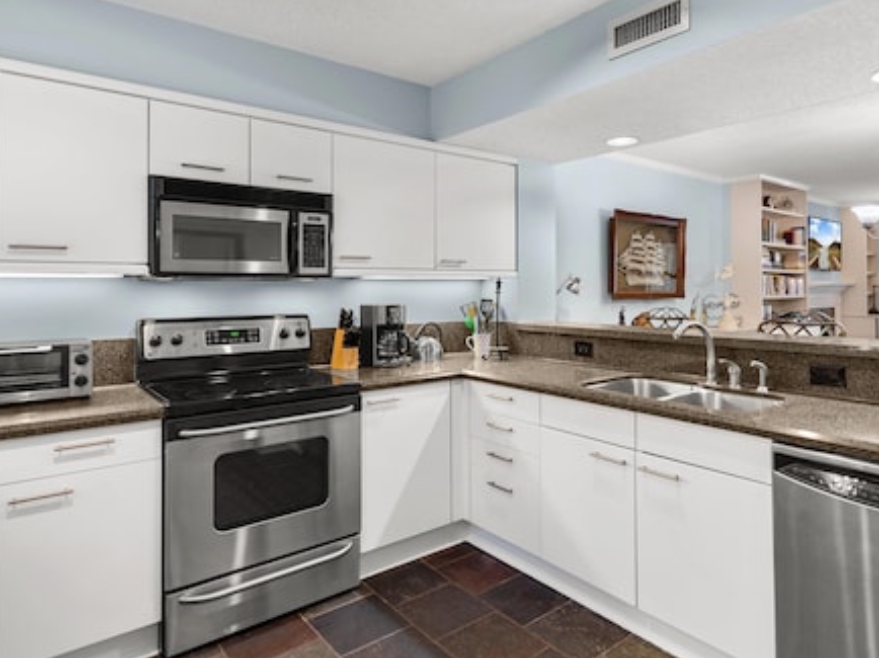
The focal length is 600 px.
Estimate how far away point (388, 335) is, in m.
3.098
